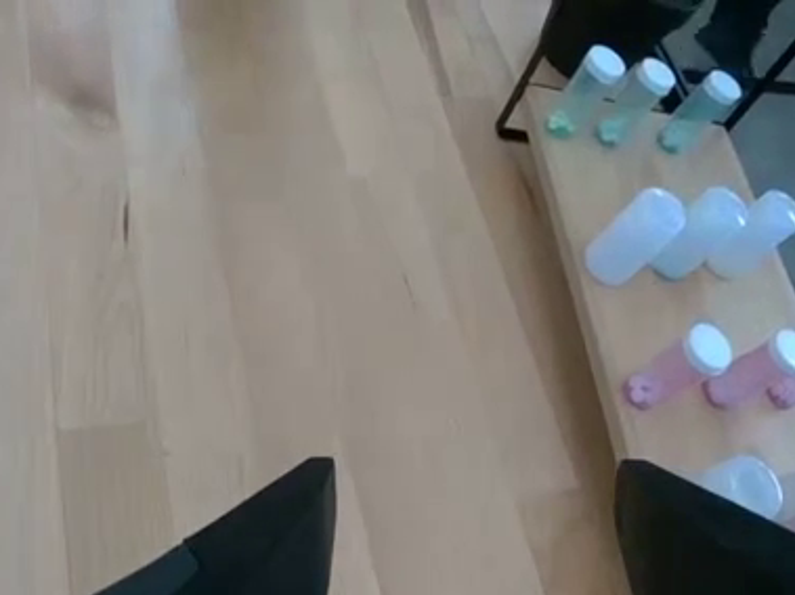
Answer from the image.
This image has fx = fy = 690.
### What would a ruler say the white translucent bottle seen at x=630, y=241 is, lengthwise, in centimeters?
~6.6 cm

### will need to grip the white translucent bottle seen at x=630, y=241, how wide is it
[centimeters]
~3.1 cm

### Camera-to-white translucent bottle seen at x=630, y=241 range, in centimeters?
~40.8 cm

